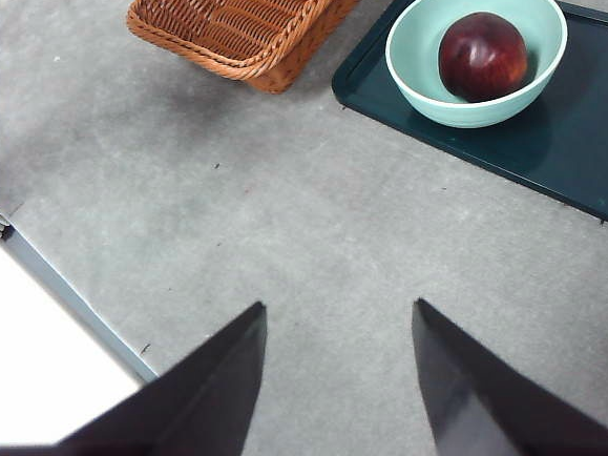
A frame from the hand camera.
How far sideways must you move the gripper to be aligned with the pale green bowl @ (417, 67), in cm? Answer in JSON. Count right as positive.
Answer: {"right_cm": 6}
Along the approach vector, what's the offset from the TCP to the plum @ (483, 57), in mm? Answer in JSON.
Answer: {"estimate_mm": 229}
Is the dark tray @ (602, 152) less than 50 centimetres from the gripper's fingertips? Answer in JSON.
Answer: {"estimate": true}
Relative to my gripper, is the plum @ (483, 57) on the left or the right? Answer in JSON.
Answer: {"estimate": "right"}
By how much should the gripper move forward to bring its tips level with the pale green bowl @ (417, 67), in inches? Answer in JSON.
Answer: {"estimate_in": 11}
